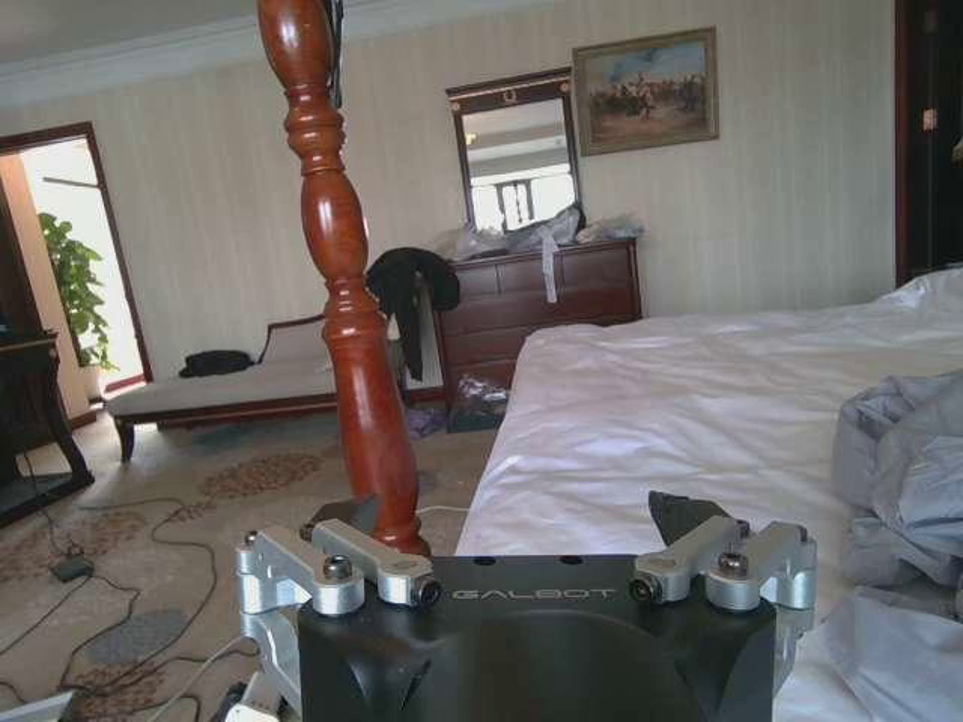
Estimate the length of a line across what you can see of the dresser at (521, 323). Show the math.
Real span ≈ 114.5 cm
Endpoints: (437, 335), (640, 307)
Span in the image = √((640 - 437)² + (335 - 307)²) = 205 px
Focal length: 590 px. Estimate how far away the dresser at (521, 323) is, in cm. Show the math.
Depth = focal length × real span / span in the image = 590 × 114.5 / 205 = 329.5 cm
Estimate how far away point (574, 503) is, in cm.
61.2
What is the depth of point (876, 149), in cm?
341.5
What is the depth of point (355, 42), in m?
3.613
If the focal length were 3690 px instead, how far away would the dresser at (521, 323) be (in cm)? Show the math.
Depth = focal length × real span / span in the image = 3690 × 114.5 / 205 = 2061.0 cm
